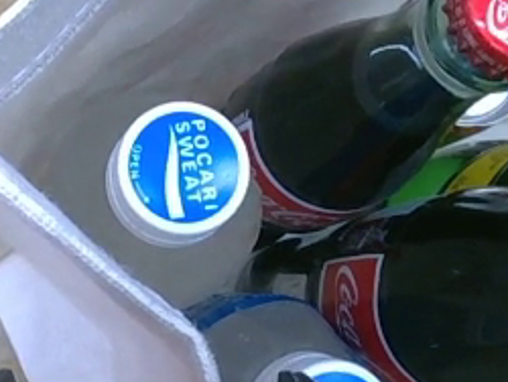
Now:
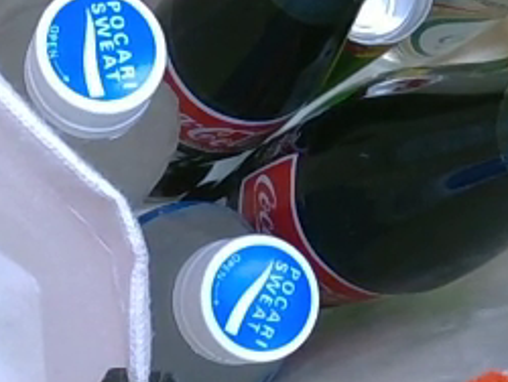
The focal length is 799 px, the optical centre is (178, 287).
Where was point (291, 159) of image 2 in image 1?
[376, 259]
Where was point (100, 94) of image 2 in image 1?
[180, 216]
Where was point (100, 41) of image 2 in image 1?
[183, 162]
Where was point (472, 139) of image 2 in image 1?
out of view
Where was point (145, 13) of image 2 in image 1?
[229, 129]
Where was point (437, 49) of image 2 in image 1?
out of view
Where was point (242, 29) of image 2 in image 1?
[332, 129]
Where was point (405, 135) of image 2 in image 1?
[498, 259]
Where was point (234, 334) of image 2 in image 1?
out of view
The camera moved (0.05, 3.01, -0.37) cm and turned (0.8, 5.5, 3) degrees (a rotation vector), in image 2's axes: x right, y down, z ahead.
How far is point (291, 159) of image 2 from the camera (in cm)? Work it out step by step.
Match in image 1: (376, 259)
Lens distortion: small
With the camera's turn undone = (376, 259) rotated by (-0.8, -5.5, -3) degrees = (295, 262)
Disparity in y = 262 - 159 = 103 px
Pixels from centre = 262 - 287 = -25 px
Depth = (focal length * move down - pixels from centre * move ahead) / disparity = (799 * 3.01 - (-25) * (-0.37)) / 103 = (2404.99 - 9.25) / 103 = 2395.74 / 103 = 23.3 cm
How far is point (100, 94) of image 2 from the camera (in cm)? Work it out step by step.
Match in image 1: (180, 216)
Lens distortion: small
With the camera's turn undone = (180, 216) rotated by (-0.8, -5.5, -3) degrees = (100, 229)
Disparity in y = 229 - 94 = 135 px
Pixels from centre = 229 - 287 = -58 px
Depth = (focal length * move down - pixels from centre * move ahead) / disparity = (799 * 3.01 - (-58) * (-0.37)) / 135 = (2404.99 - 21.46) / 135 = 2383.53 / 135 = 17.7 cm
